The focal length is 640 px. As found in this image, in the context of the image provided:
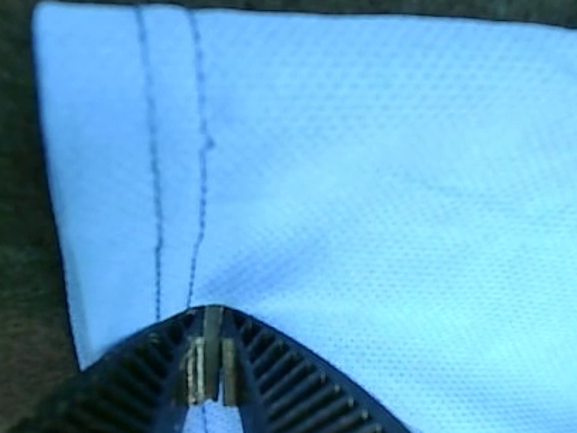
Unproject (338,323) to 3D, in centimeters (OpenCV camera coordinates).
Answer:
(1.0, 2.2, 13.2)

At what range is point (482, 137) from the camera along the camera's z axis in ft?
0.39

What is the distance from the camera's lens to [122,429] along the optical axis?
9.1cm

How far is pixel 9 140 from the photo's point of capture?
4.43 inches

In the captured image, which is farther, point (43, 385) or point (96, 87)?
point (43, 385)

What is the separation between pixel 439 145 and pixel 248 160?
0.114 ft

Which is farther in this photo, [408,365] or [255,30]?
[408,365]

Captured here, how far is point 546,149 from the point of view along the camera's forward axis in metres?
0.12

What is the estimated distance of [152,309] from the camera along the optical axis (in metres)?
0.12

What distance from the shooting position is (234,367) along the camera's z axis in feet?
0.38

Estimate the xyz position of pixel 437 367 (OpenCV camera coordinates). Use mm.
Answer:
(33, 33, 143)

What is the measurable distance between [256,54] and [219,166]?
0.066ft

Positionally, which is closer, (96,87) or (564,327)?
(96,87)

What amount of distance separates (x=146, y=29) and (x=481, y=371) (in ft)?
0.34

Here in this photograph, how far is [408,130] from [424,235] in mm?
24

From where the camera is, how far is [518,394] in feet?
0.50

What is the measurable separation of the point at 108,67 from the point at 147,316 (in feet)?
0.15

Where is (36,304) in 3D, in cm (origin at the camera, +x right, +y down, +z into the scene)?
(-5.2, 1.8, 13.1)

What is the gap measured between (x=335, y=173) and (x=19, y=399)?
0.292 ft

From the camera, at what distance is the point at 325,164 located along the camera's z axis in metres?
0.11

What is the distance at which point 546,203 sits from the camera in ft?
0.42
